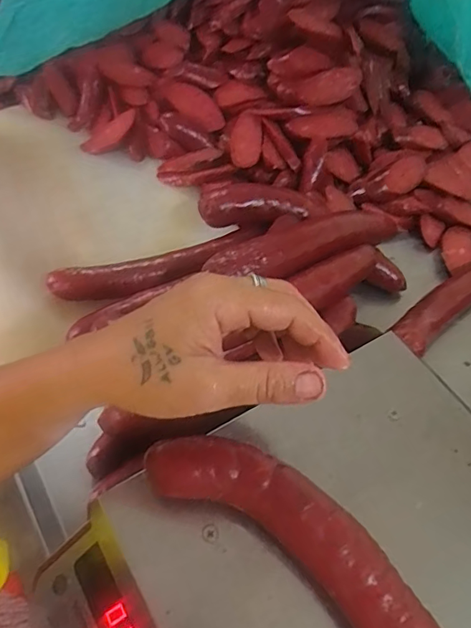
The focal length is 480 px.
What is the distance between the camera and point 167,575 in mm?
277

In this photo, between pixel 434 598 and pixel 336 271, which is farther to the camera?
pixel 336 271

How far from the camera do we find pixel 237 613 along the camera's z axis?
268 mm

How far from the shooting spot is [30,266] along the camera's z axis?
528mm

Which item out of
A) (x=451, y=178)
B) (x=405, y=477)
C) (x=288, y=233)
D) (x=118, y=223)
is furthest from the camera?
(x=451, y=178)

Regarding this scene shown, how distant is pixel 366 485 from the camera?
0.318 m

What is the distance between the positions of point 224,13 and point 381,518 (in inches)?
24.27

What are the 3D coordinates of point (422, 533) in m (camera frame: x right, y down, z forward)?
(0.117, 0.138, 0.303)

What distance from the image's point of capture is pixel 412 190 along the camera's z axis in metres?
0.634

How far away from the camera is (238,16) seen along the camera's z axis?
615 millimetres

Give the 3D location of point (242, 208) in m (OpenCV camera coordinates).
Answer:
(0.007, -0.112, 0.513)

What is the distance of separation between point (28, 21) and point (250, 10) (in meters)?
0.319

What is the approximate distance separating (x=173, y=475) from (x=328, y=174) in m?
0.447

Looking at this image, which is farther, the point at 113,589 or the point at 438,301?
the point at 438,301

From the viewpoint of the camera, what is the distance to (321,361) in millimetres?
238

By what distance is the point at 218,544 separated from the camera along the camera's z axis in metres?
0.288

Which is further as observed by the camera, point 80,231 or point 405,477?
point 80,231

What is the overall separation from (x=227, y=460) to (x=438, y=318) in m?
0.315

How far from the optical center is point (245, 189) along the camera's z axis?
0.528 metres

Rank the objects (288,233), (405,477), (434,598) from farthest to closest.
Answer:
(288,233), (405,477), (434,598)

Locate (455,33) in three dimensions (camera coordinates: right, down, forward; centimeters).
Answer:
(29.4, -37.5, 64.5)

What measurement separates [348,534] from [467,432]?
0.131m

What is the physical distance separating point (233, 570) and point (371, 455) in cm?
11.8
